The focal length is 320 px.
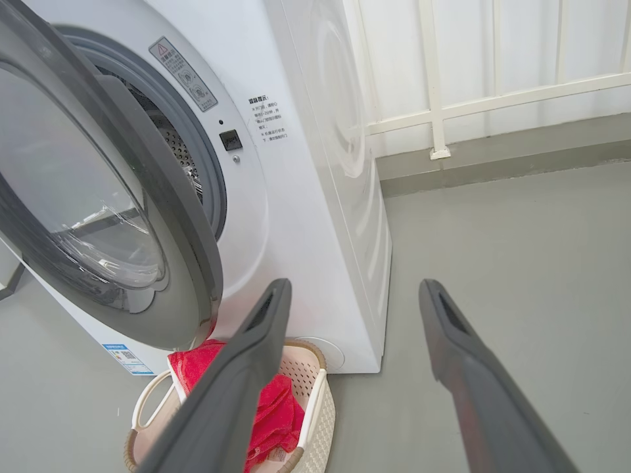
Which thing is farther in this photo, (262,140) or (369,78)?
(369,78)

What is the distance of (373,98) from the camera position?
4.072 ft

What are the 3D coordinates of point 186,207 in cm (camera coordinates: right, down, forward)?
(-11.3, -2.5, 29.4)

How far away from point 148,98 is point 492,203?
94.4 centimetres

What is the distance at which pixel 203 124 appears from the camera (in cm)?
40.3

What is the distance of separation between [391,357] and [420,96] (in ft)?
3.28

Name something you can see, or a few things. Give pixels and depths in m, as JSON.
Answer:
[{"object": "cream basket", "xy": [319, 408], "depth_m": 0.421}, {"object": "white railing", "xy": [522, 97], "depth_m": 1.085}, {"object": "washing machine", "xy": [319, 217], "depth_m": 0.410}]

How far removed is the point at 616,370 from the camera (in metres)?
0.44

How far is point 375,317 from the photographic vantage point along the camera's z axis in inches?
22.61

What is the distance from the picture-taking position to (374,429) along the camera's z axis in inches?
19.46

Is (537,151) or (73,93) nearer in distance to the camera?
(73,93)

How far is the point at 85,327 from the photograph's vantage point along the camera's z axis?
0.68m

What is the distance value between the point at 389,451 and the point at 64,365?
96.8 centimetres

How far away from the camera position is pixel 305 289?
1.578 ft

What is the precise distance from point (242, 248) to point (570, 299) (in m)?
0.63

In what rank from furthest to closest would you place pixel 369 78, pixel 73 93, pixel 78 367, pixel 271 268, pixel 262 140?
pixel 369 78, pixel 78 367, pixel 271 268, pixel 262 140, pixel 73 93

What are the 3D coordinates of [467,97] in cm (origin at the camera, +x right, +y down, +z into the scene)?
(55.4, -51.2, 116.7)

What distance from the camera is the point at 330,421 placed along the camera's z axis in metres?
0.48
